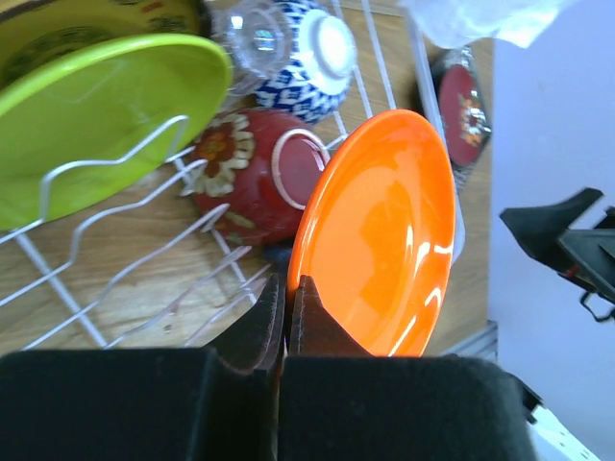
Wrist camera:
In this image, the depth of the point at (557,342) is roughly 723 mm.
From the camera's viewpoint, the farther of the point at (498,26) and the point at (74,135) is the point at (498,26).
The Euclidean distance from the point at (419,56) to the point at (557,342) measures 597 mm.
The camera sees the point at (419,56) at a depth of 534 mm.
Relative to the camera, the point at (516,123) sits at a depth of 760 mm.
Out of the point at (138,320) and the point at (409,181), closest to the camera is the point at (409,181).
